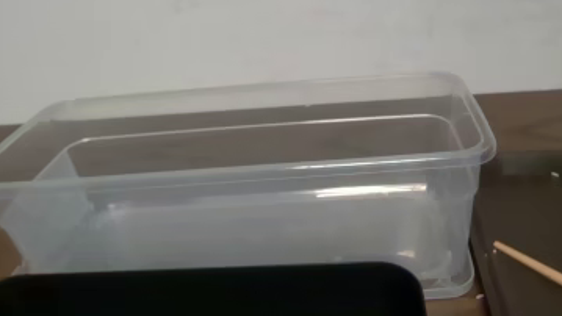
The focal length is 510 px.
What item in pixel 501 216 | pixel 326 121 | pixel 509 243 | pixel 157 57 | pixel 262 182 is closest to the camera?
pixel 262 182

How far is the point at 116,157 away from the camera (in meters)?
0.439

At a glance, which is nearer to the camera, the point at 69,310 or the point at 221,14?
the point at 69,310

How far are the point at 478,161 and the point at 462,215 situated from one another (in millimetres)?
41

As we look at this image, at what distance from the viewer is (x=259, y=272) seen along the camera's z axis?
0.995ft

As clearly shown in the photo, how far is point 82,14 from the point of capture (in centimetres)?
60.3

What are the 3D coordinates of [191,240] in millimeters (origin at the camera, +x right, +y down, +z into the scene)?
(-54, 51, 318)

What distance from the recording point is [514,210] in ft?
1.247

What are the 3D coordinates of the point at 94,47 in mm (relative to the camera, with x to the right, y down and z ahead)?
(-214, -127, 619)

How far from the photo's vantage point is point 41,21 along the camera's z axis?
611 millimetres

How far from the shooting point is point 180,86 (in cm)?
63.2

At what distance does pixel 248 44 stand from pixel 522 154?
1.064ft

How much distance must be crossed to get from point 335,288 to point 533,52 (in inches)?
16.55

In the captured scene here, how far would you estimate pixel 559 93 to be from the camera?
566 mm

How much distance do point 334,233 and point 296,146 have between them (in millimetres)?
135

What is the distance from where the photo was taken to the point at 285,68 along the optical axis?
607 mm

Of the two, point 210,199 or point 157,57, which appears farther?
point 157,57
